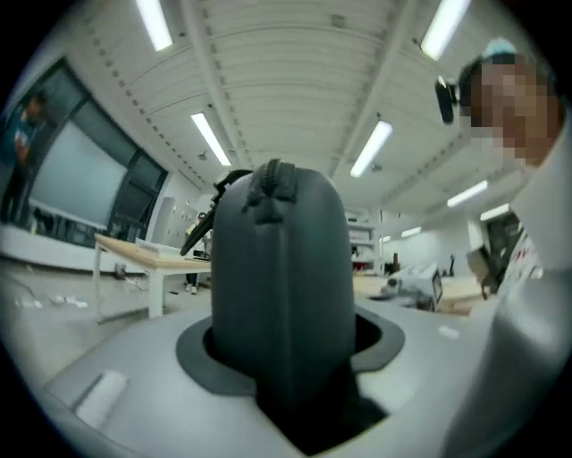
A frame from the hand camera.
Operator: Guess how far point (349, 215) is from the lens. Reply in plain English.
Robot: The distance between the lens and point (349, 215) is 389.4 centimetres.
